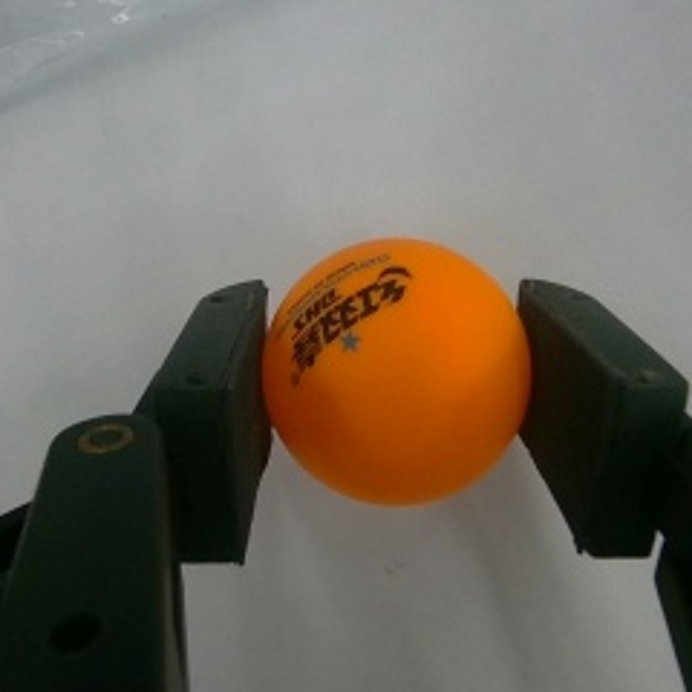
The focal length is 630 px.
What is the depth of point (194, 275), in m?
0.14
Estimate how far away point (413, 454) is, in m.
0.09
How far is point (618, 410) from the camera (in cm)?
7.5
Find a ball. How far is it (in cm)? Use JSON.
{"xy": [396, 361], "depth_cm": 8.6}
